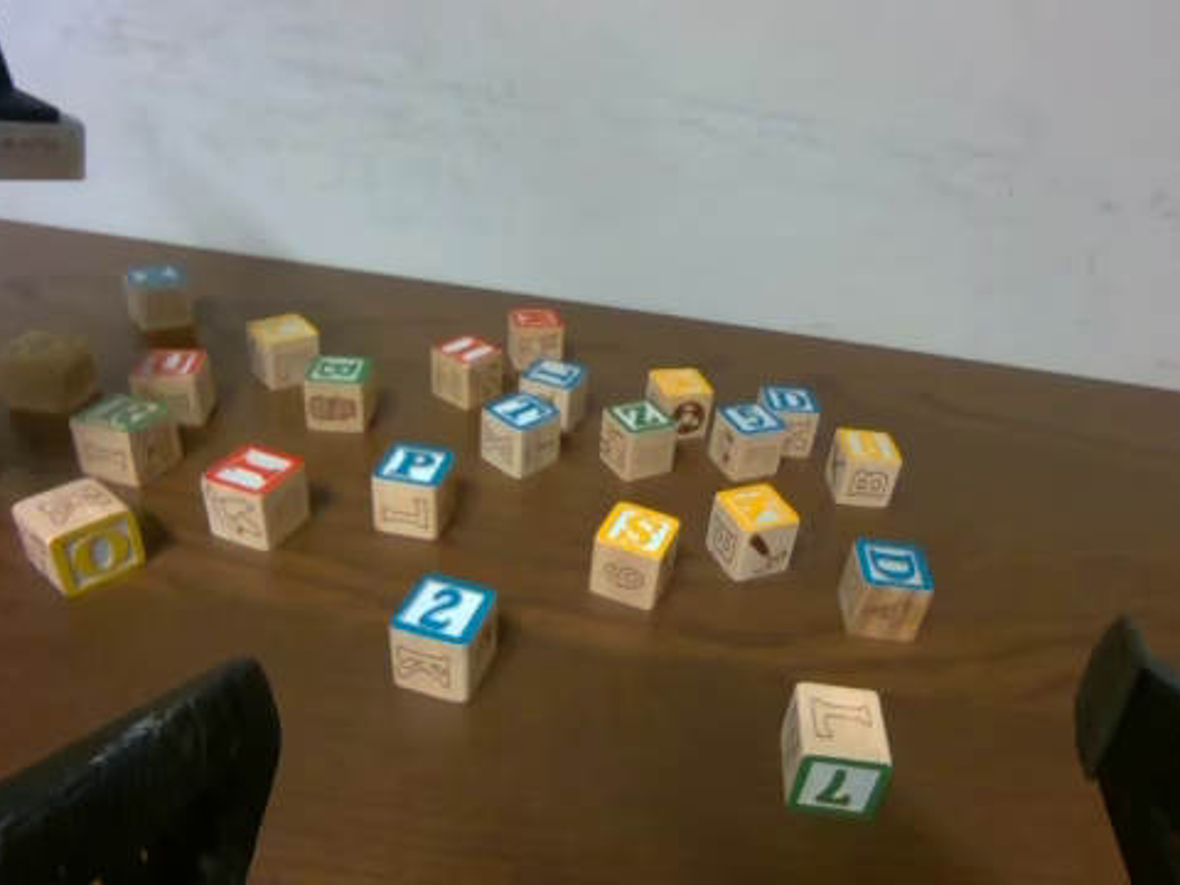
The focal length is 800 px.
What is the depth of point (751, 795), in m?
0.275
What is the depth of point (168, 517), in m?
0.354
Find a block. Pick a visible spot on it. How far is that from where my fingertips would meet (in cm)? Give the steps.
Where the fingertips would meet: pixel (669, 732), depth ≈ 9.5 cm
Block: pixel (446, 618), depth ≈ 28.3 cm
Forward = object depth - fingertip depth = 28.3 - 9.5 = 18.8 cm
Right of the fingertips ≈ -8.0 cm
Down from the fingertips ≈ 2.9 cm
Total distance = √(forward² + right² + down²) = √(18.8² + (-8.0)² + 2.9²) = 20.6 cm
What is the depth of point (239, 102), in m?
0.552
